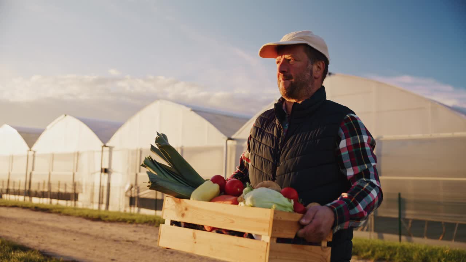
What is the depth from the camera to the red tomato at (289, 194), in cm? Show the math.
Edges: (280, 190), (298, 199)
Real span across the line of sight ~ 9.2 cm
Apparent span = sqrt((298 - 280)**2 + (199 - 190)**2) = 20 px
Focal length ~ 430 px
Distance = focal length * real span / apparent span = 430 * 9.2 / 20 = 197.8 cm
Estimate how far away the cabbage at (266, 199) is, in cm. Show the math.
Edges: (243, 195), (293, 202)
Real span across the line of sight ~ 22.0 cm
Apparent span = sqrt((293 - 243)**2 + (202 - 195)**2) = 50 px
Distance = focal length * real span / apparent span = 430 * 22.0 / 50 = 189.2 cm
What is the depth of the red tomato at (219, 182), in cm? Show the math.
Edges: (211, 177), (224, 191)
Real span across the line of sight ~ 11.3 cm
Apparent span = sqrt((224 - 211)**2 + (191 - 177)**2) = 19 px
Distance = focal length * real span / apparent span = 430 * 11.3 / 19 = 255.7 cm
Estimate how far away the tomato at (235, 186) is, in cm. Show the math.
Edges: (224, 187), (244, 187)
Real span across the line of sight ~ 11.2 cm
Apparent span = 244 - 224 = 20 px
Distance = focal length * real span / apparent span = 430 * 11.2 / 20 = 240.8 cm
